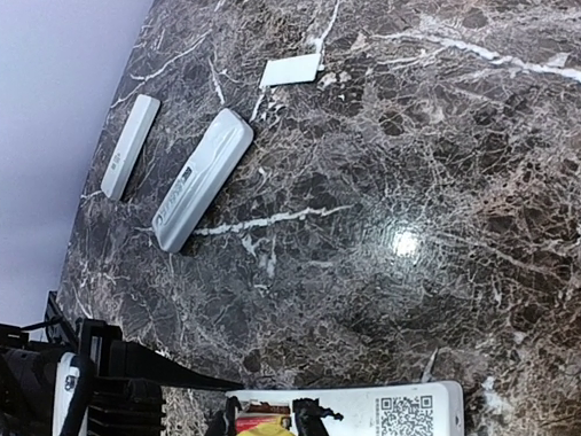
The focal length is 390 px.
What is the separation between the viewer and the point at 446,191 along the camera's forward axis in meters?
0.191

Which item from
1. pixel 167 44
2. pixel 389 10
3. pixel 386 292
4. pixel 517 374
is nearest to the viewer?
pixel 517 374

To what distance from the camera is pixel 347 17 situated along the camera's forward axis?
0.882 ft

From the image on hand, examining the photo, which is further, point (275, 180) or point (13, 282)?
point (13, 282)

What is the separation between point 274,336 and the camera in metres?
0.243

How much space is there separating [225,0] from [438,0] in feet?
0.951

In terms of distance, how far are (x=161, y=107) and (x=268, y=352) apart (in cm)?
34.0

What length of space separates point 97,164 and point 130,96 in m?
0.122

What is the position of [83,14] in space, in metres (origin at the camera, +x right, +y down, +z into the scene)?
(-0.373, -0.377, 0.583)

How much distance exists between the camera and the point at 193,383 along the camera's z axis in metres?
0.209

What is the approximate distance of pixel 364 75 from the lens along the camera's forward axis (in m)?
0.245

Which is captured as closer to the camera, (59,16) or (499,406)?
(499,406)

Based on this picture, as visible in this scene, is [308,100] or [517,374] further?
[308,100]

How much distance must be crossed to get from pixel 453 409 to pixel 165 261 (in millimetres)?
285

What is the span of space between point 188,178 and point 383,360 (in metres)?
0.213

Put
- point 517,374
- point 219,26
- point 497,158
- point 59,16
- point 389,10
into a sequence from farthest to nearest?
point 59,16 > point 219,26 > point 389,10 > point 497,158 > point 517,374

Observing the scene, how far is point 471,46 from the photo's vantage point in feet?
0.641

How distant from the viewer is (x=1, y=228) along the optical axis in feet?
1.770

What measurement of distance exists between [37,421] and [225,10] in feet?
1.417

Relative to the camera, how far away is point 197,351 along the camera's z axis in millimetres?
291

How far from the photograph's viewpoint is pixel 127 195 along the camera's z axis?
1.494 feet

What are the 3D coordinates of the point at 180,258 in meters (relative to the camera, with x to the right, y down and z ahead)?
(-0.097, 0.036, 0.337)

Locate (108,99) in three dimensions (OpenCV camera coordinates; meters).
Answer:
(-0.329, -0.219, 0.640)
